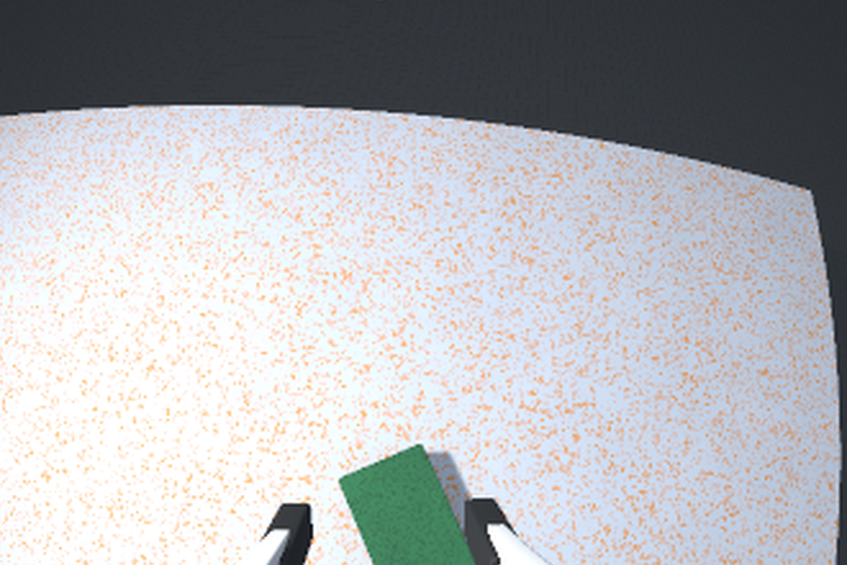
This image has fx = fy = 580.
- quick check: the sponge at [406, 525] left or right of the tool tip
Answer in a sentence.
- To reach the sponge at [406, 525], the hand has to go right.
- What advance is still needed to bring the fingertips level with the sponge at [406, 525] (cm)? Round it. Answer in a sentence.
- Depth-wise, along the approach, the sponge at [406, 525] lies in front of the fingers by 24 cm.
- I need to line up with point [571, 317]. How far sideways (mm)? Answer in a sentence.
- The lateral shift required before the jaws line up with point [571, 317] is 158 mm to the right.
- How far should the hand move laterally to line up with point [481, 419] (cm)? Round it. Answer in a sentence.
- The left-right offset of point [481, 419] with respect to the end effector is 8 cm to the right.
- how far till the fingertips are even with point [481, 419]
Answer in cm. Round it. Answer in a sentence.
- Only counting the approach direction, point [481, 419] is forward of the fingertip plane by 31 cm.
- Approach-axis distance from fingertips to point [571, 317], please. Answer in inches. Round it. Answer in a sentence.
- In the pointing direction, the distance still to close between the jaws and point [571, 317] is 13 in.
